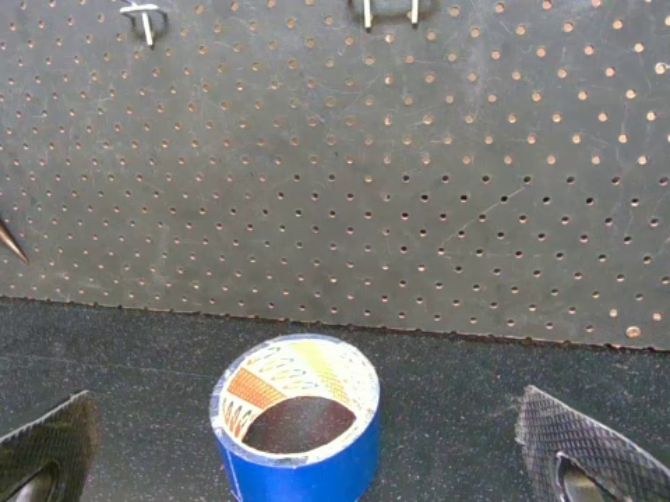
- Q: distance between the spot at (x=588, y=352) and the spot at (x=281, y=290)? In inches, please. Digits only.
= 8.8
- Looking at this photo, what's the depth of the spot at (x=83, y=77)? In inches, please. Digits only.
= 12.9
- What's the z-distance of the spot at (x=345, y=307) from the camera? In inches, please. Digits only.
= 13.9
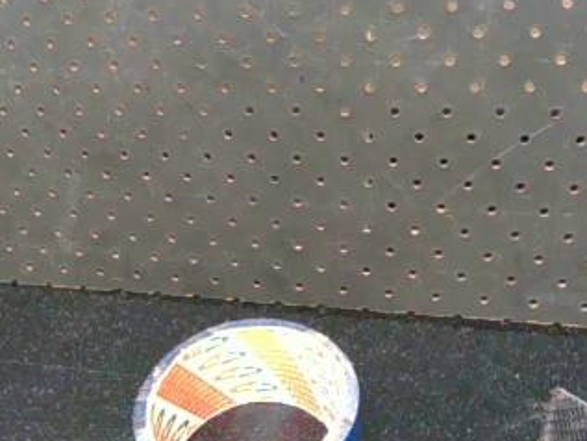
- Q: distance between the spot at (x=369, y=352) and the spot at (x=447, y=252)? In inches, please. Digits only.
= 2.7
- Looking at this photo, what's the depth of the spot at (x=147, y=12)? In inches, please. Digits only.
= 12.4
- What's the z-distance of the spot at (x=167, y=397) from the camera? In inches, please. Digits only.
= 9.7
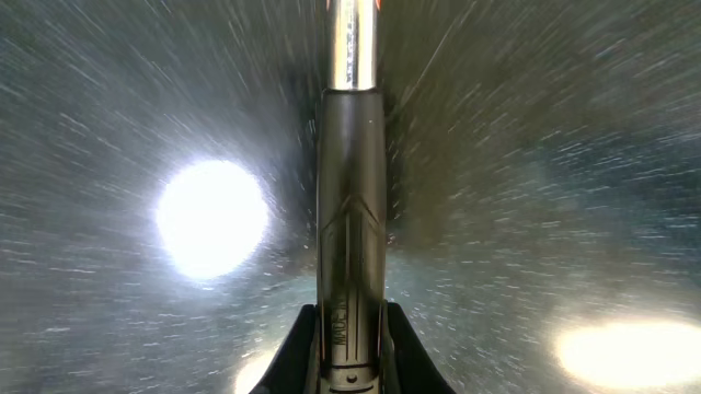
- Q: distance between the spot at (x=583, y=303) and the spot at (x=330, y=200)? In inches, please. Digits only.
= 4.1
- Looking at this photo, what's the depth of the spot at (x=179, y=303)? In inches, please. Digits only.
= 4.9
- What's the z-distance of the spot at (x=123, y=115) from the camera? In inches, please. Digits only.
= 4.2
